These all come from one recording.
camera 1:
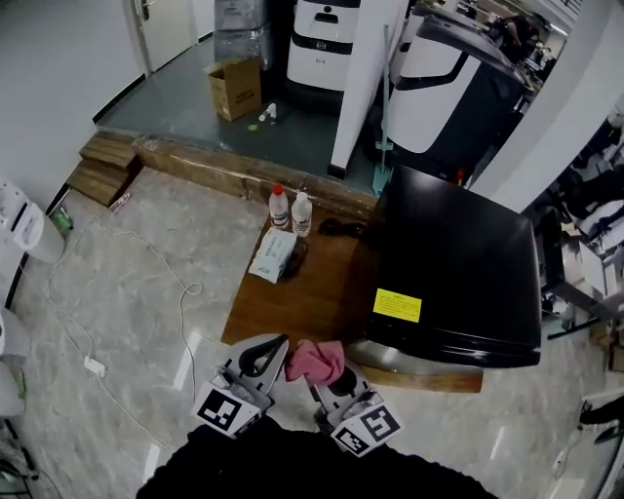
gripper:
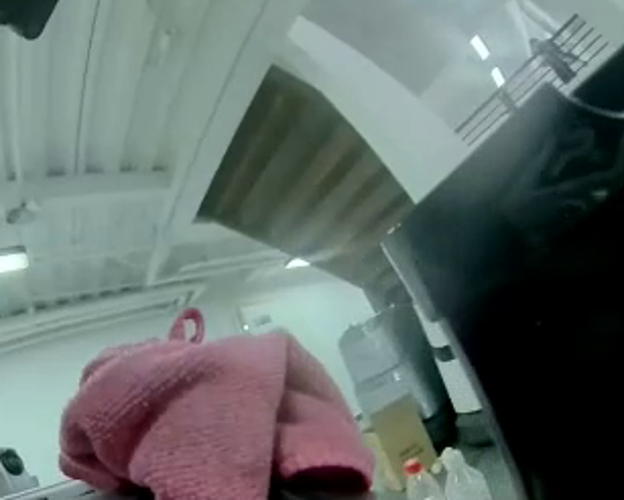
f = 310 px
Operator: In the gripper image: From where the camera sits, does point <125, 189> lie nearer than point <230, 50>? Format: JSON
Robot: {"answer": false}
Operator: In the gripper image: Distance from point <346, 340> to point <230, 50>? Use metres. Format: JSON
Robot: {"answer_m": 2.09}
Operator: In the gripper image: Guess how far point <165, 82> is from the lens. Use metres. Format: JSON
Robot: {"answer_m": 1.60}
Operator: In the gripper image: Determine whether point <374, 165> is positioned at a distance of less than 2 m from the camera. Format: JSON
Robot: {"answer": false}
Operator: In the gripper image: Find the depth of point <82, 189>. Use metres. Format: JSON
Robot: {"answer_m": 1.59}
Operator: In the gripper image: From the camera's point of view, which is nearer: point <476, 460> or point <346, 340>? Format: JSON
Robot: {"answer": "point <476, 460>"}
